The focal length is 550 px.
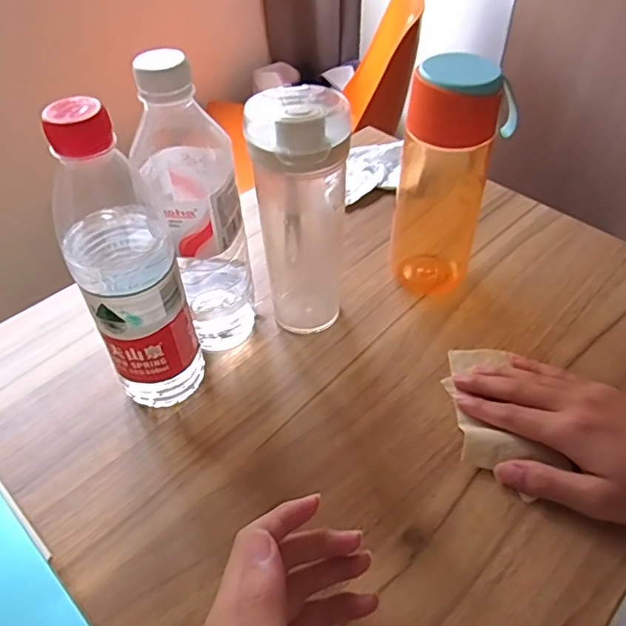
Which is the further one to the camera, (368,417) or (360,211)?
(360,211)

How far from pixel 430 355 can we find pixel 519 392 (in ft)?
0.263

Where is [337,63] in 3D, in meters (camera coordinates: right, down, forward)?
(0.069, -0.713, 1.581)

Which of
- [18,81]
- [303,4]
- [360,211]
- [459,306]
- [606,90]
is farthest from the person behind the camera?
[303,4]

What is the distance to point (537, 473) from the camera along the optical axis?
36.0cm

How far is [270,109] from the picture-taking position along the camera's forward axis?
0.346 metres

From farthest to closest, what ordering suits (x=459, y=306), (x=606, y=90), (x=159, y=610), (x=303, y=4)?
1. (x=303, y=4)
2. (x=606, y=90)
3. (x=459, y=306)
4. (x=159, y=610)

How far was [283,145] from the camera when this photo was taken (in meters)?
0.346

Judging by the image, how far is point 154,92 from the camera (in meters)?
0.320

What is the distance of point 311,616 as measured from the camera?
300mm

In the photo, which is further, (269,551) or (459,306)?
(459,306)

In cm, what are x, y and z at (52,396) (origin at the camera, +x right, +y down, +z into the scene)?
(-20.4, 6.5, 43.5)

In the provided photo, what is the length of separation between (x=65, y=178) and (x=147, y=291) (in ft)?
0.257

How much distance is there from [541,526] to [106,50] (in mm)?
1453

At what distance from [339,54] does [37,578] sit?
5.080 ft

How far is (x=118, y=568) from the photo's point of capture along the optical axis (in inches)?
13.53

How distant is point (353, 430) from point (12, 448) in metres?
0.246

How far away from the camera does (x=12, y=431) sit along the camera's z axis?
1.345 ft

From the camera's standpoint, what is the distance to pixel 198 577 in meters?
0.341

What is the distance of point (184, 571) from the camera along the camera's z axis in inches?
13.49

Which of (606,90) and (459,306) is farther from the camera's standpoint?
(606,90)

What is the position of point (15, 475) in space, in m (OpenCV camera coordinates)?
(-0.206, 0.113, 0.384)

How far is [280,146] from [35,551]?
28.4 cm
